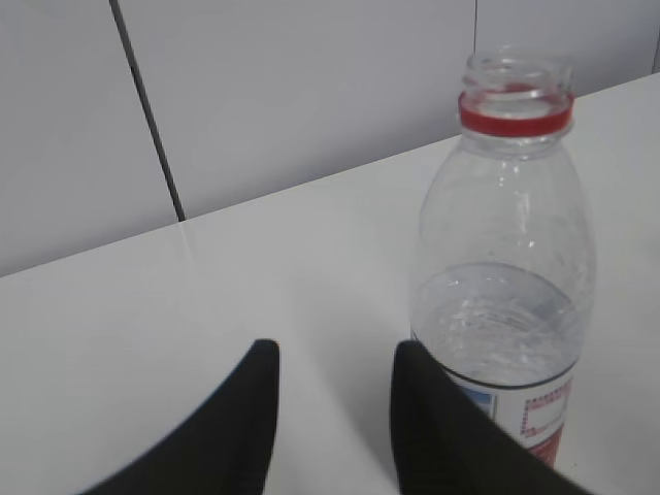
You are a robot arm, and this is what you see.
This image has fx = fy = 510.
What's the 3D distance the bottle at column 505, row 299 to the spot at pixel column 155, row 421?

24.2 cm

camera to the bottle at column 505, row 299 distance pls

15.9 cm

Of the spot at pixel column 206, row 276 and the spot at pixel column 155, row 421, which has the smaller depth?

the spot at pixel column 155, row 421

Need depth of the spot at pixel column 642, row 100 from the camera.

66.5 cm

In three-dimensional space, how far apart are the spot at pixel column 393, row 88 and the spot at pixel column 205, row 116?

21.6 cm

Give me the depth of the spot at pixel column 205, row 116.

49.4 cm

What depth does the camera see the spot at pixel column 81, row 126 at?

44.7 cm

